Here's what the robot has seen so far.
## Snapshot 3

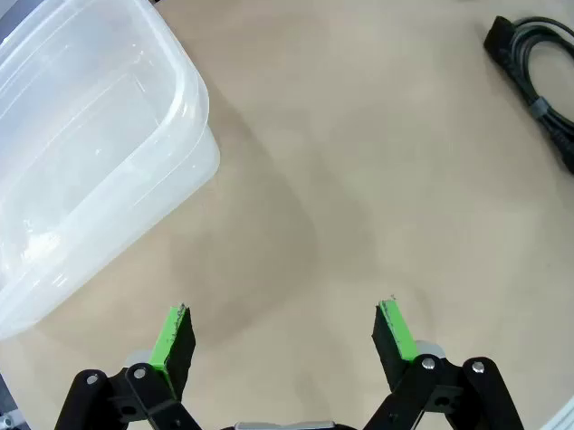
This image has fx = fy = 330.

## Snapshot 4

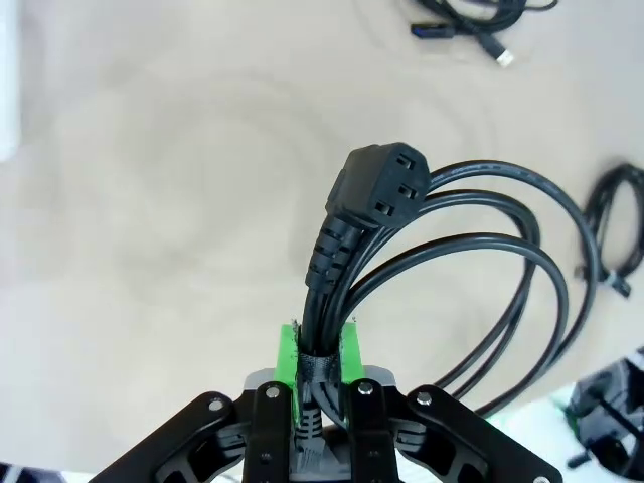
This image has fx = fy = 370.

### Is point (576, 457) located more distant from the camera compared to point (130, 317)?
Yes.

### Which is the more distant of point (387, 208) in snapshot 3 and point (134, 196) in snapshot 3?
Point (387, 208) in snapshot 3.

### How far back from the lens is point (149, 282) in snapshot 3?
Around 25.2 cm.

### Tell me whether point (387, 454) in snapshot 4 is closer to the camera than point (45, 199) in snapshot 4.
Yes.

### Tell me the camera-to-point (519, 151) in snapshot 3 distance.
Around 23.3 cm.

